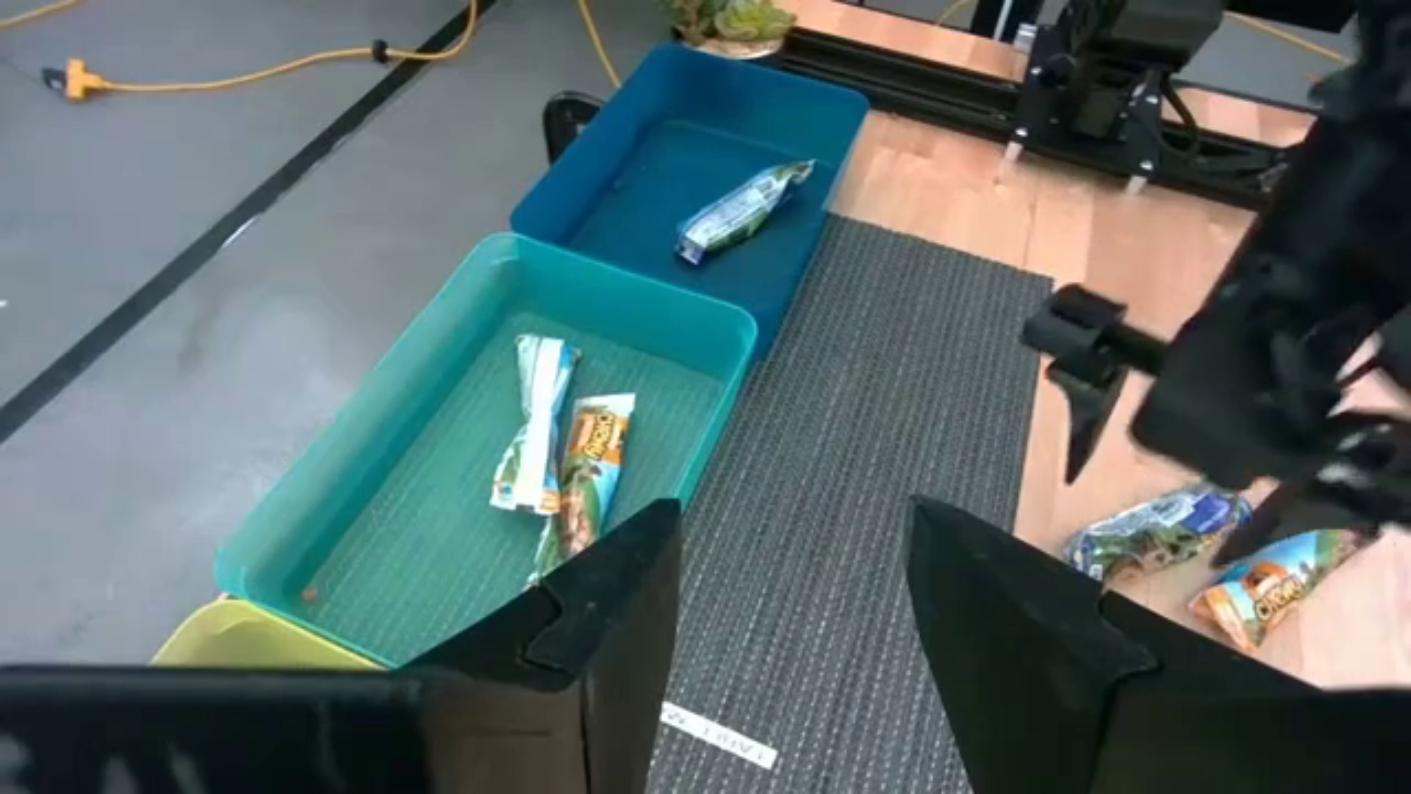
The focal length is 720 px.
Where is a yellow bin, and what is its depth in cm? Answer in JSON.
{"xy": [232, 636], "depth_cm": 32.6}
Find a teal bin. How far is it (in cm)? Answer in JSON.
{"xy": [375, 550], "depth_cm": 39.7}
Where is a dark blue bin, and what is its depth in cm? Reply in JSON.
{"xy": [708, 120], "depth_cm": 63.2}
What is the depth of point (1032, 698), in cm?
7.0
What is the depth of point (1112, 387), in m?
0.35
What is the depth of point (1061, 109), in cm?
62.6
